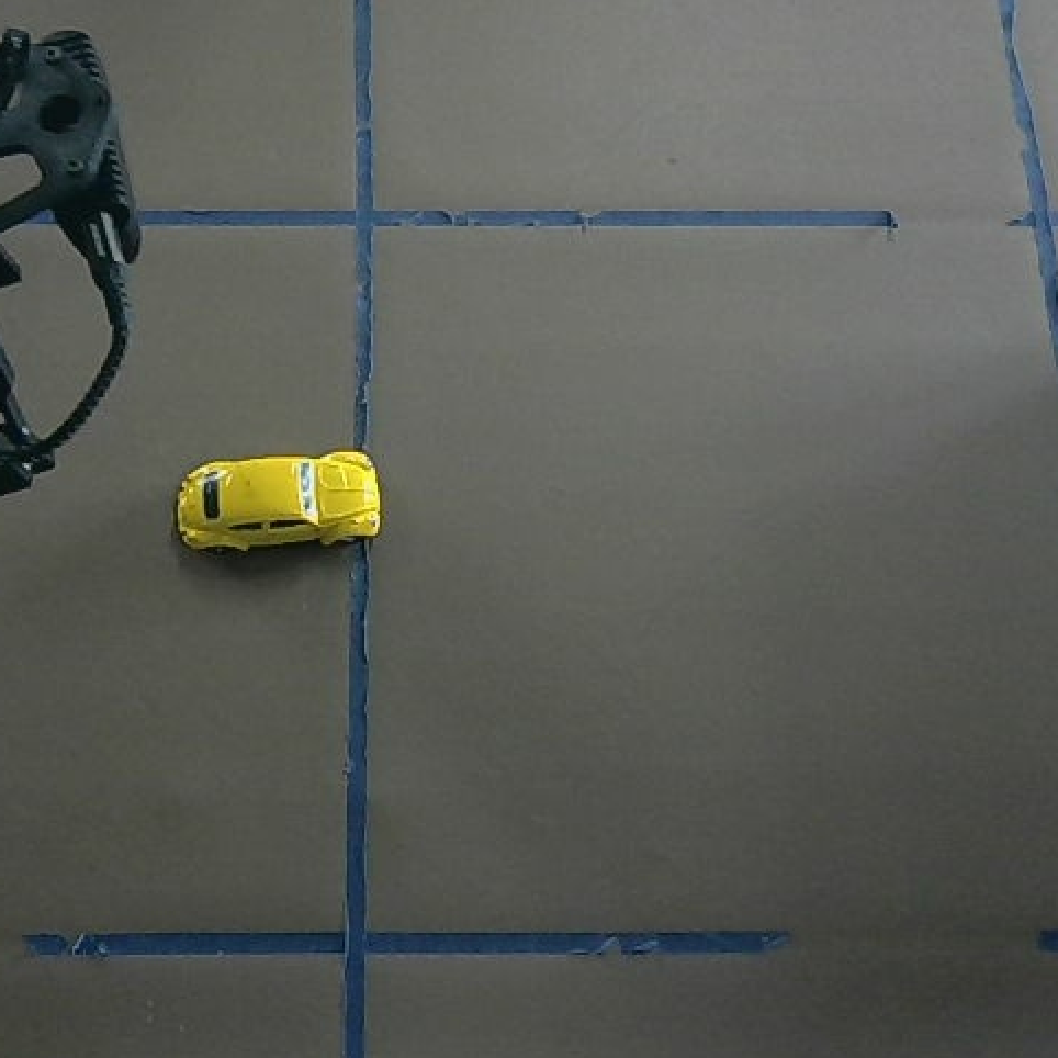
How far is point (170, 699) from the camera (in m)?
0.799
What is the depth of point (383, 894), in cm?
76.5
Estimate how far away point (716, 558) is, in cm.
82.5
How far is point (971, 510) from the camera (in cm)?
84.0
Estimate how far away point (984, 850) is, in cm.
77.4
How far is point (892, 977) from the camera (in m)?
0.755
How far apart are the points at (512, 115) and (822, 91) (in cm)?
18.9
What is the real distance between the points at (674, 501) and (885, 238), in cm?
20.8
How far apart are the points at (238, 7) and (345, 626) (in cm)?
39.2
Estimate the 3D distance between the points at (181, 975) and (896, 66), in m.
0.664
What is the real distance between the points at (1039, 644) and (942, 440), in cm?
12.0
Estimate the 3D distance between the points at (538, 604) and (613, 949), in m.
0.176
